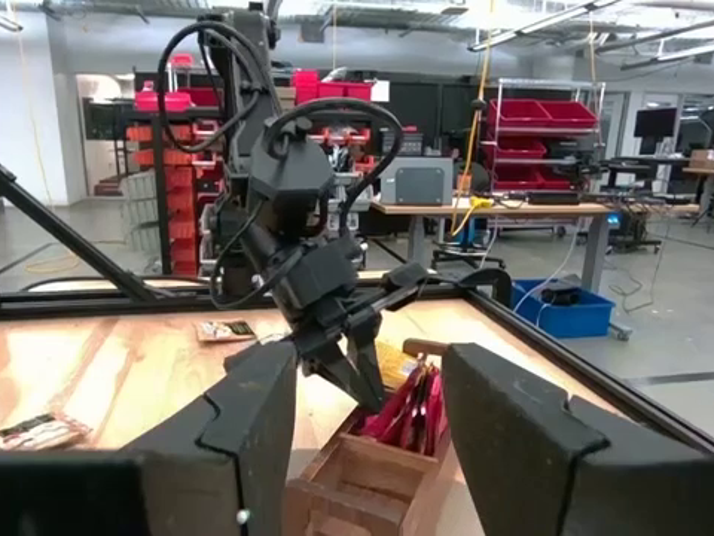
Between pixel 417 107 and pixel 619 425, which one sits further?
pixel 417 107

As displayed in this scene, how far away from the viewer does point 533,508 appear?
7.0cm

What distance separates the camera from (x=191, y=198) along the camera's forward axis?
242.3 cm

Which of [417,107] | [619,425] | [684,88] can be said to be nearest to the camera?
[619,425]

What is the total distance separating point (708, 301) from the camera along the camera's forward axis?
12.291 feet

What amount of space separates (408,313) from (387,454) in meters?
0.427

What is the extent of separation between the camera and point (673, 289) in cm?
399.2

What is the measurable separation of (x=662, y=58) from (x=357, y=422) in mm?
5925

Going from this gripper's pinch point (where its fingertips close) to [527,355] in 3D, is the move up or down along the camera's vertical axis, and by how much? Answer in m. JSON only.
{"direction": "down", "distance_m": 0.092}

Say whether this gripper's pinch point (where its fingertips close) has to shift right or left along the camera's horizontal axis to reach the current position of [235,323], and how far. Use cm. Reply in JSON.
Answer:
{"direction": "left", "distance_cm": 17.4}

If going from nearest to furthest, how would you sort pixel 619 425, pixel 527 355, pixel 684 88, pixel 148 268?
pixel 619 425 → pixel 527 355 → pixel 148 268 → pixel 684 88

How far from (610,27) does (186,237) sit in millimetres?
4562

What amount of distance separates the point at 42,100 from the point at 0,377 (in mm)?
4472

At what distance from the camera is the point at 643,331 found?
10.234 ft

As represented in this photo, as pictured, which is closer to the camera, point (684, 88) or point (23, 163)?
point (23, 163)

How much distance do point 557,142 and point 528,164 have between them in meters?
0.315

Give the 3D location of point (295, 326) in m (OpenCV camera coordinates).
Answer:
(-0.051, 0.048, 0.388)

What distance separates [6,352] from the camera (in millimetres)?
556

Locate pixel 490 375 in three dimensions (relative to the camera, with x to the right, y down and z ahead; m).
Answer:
(0.022, 0.018, 0.083)

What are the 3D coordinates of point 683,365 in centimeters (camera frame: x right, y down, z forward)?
(174.1, 52.2, 268.6)

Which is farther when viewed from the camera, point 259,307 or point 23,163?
point 23,163

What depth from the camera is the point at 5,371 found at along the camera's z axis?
51.3cm

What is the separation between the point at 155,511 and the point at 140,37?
4.967m

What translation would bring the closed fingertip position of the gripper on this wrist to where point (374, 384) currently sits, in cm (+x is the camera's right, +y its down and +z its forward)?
(1.1, 7.5, 28.0)

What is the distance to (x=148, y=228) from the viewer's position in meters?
2.680

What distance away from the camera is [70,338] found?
0.603 m

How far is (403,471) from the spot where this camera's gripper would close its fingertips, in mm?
254
